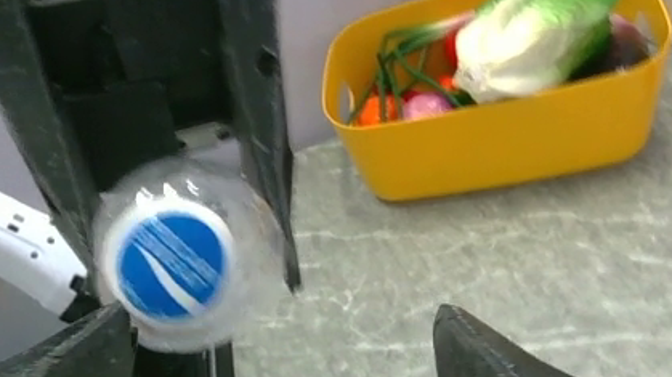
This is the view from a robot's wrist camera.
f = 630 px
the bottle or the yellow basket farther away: yellow basket
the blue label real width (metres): 0.025
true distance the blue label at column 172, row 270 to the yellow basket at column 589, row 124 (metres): 0.501
